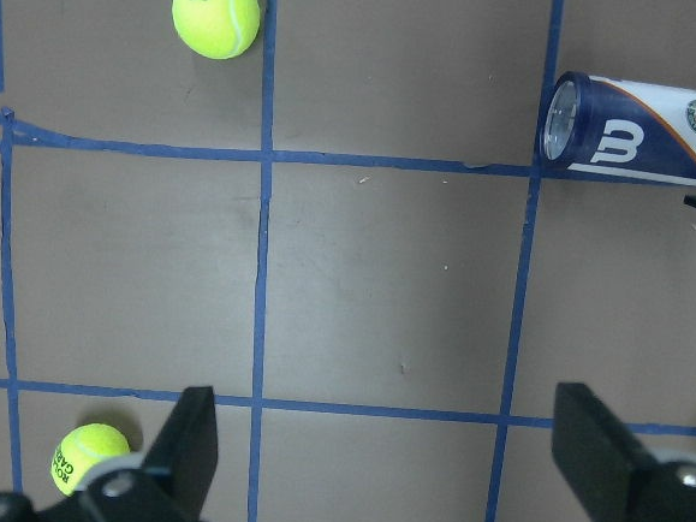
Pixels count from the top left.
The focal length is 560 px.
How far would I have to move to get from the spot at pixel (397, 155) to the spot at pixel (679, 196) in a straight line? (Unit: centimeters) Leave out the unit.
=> 25.4
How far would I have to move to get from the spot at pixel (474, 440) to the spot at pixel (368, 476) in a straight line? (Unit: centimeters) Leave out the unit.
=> 11.1
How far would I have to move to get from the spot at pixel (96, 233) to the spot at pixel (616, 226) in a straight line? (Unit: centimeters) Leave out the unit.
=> 47.3
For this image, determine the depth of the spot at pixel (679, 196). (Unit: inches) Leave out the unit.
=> 19.7
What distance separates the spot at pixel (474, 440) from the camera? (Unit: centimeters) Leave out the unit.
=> 55.2
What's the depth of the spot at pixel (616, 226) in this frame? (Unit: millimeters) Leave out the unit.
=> 507
